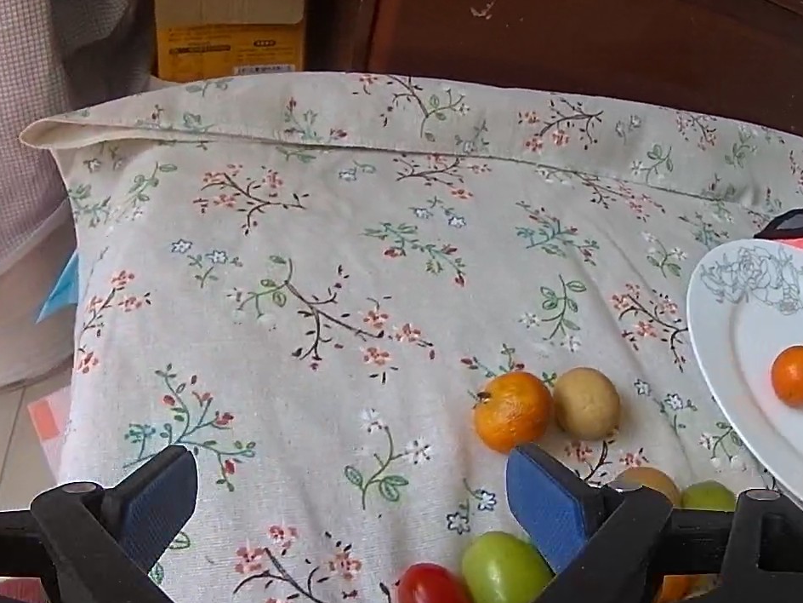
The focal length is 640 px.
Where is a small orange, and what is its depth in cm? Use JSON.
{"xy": [511, 415], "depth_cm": 21.7}
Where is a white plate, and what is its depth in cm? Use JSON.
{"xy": [761, 300], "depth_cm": 31.6}
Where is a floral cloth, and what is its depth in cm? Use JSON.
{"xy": [312, 261], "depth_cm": 28.8}
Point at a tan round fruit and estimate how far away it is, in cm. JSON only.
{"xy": [587, 399], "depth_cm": 23.1}
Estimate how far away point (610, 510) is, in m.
0.10
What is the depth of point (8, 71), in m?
0.38
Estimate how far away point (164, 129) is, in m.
0.34
